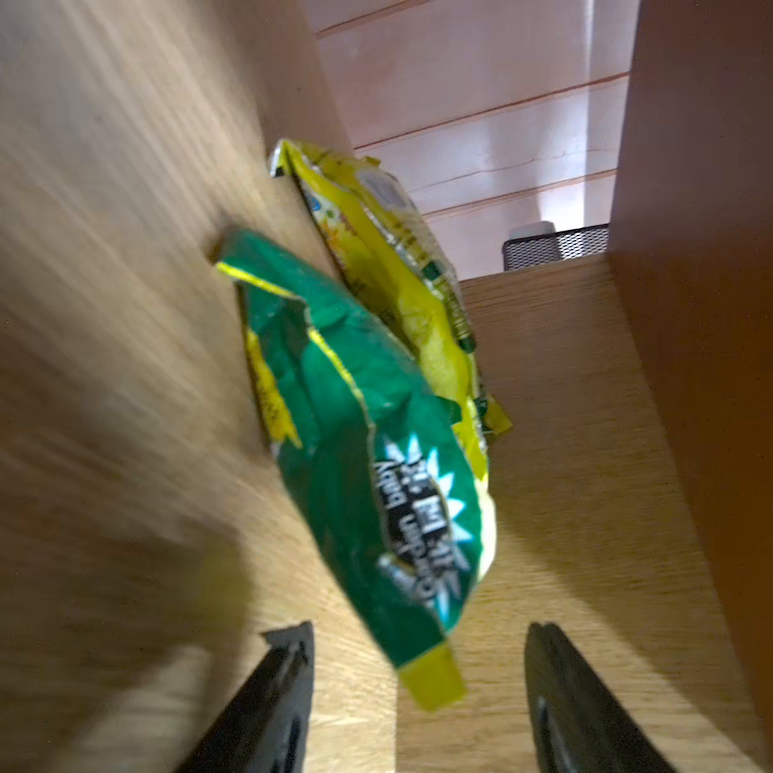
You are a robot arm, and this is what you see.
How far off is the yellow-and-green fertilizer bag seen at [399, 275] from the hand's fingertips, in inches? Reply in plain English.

The separation between the fingertips and the yellow-and-green fertilizer bag seen at [399, 275] measures 4.0 in.

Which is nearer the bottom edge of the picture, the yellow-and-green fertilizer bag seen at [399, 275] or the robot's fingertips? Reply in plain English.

The robot's fingertips are nearer the bottom of the picture than the yellow-and-green fertilizer bag seen at [399, 275].

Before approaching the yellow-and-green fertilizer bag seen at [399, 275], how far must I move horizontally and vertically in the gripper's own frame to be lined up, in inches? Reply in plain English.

The sideways and vertical offset from the gripper's axis to the yellow-and-green fertilizer bag seen at [399, 275] is 0.3 in to the left and 2.2 in up.

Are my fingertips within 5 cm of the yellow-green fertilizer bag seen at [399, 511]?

yes

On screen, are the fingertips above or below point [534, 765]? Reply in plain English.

The fingertips appear above point [534, 765] in the picture.

